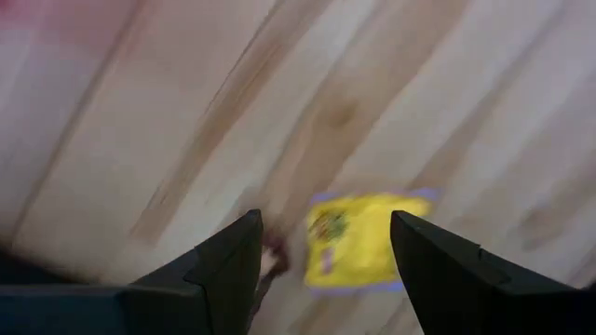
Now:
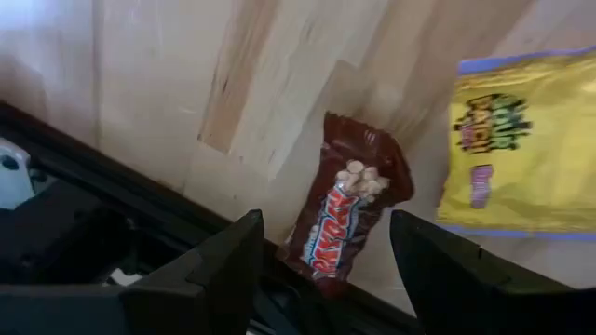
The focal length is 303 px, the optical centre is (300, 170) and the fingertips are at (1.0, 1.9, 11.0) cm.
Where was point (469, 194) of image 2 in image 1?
[321, 266]
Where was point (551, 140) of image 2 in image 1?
[357, 233]
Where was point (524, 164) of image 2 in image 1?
[347, 246]
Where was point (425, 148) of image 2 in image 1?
[295, 240]
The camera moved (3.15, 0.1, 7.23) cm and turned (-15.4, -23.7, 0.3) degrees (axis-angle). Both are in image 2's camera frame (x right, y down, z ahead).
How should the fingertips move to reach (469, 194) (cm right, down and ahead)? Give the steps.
Match in image 1: (321, 266)
Lens distortion: small, but there's too little parallax to triangulate reliably
Estimated depth ≈ 11.5 cm
Right of the camera = (x − centre x) × depth / focal length = (469 − 300) × 11.5 / 303 = 6.4 cm
Down from the camera = (y − centre y) × depth / focal length = (194 − 170) × 11.5 / 303 = 0.9 cm
Offset = (right, down, depth) − fingertips = (6.4, 0.9, 11.5) − (1.0, 1.9, 11.0) = (5.4, -1.0, 0.5) cm
Between the fingers? no
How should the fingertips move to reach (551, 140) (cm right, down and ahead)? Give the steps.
Match in image 1: (357, 233)
Lens distortion: too large to triangulate
Estimated depth ≈ 9.5 cm
Right of the camera ≈ 8.0 cm
Down from the camera ≈ -1.0 cm
Offset = (right, down, depth) − fingertips = (8.0, -1.0, 9.5) − (1.0, 1.9, 11.0) = (7.0, -2.9, -1.5) cm
Between the fingers? no
